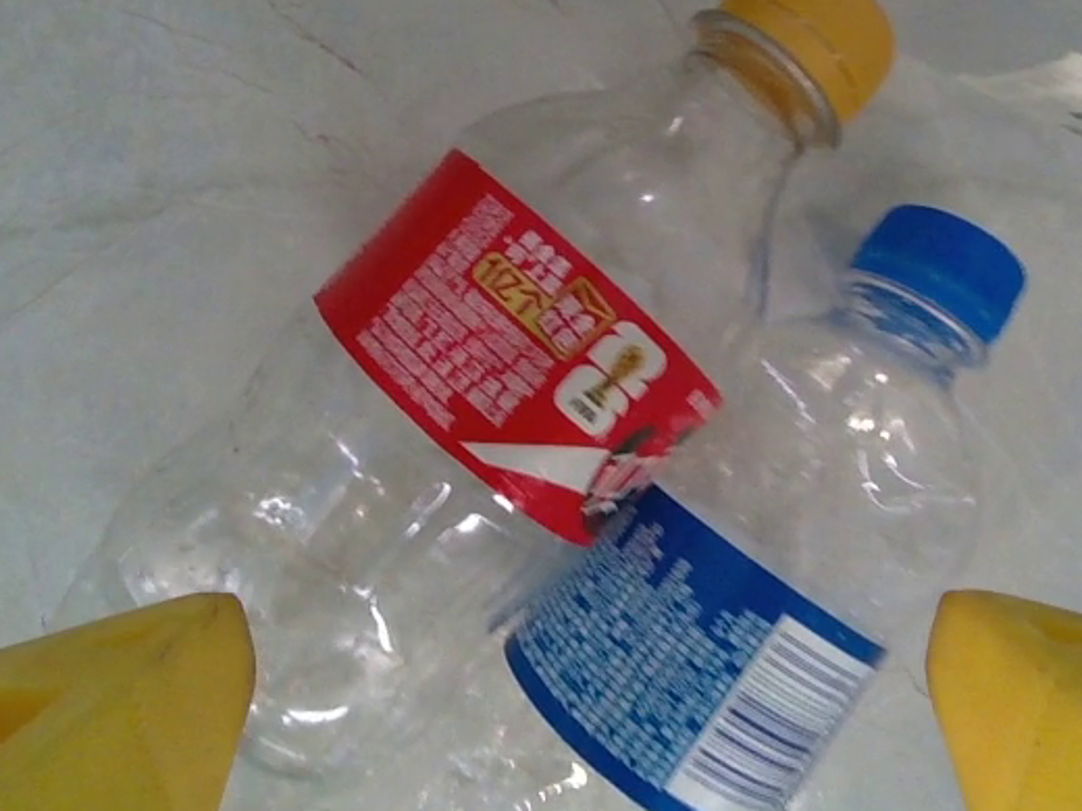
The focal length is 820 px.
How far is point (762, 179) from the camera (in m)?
0.135
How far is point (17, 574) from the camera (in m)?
0.155
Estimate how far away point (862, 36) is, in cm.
12.6
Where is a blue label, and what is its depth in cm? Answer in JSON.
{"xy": [700, 681], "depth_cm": 12.6}
